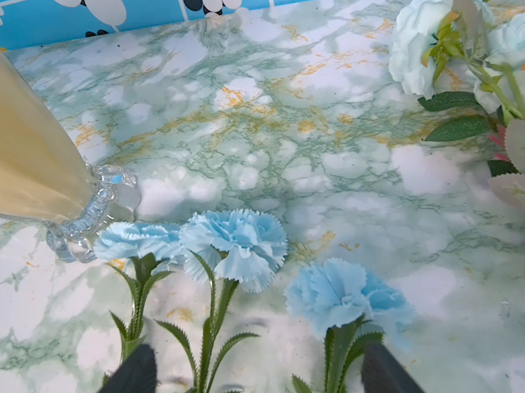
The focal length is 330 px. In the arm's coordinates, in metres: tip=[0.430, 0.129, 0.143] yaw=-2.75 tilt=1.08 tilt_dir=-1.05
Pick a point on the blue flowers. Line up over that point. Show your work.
Blue flowers: pixel (235, 244)
Going straight down, the gripper lands at: (299, 388)
Gap right in the picture ≈ -0.030 m
Gap up in the picture ≈ 0.070 m
Picture right, in the arm's axes = (cos(yaw), sin(yaw)) = (cos(-2.75), sin(-2.75)) = (-0.924, -0.382)
Picture up, in the arm's axes = (-sin(yaw), cos(yaw)) = (0.382, -0.924)
Move = gap right × picture right + gap up × picture up = -0.030 × (-0.924, -0.382) + 0.070 × (0.382, -0.924) = (0.054, -0.053) m
Target = tip + move = (0.430, 0.129) + (0.054, -0.053) = (0.484, 0.076) m
Length of the move = √(0.054² + (-0.053)²) = 0.076 m
Already lined up (within 0.02 m)? 0.076 ≥ 0.02, so no
